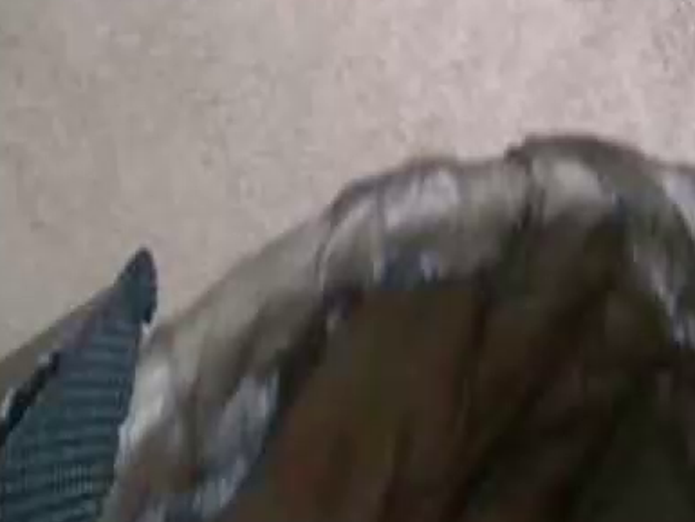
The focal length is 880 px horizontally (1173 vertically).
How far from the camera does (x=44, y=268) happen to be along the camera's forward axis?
504mm

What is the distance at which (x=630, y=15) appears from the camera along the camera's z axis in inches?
23.99

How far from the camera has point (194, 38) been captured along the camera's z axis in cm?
57.8

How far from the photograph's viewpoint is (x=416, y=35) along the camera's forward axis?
23.22 inches

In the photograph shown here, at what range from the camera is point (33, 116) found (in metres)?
0.547

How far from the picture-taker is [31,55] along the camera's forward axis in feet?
1.854

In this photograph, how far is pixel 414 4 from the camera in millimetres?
601

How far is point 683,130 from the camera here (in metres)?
0.567

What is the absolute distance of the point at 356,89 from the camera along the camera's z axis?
0.568 metres
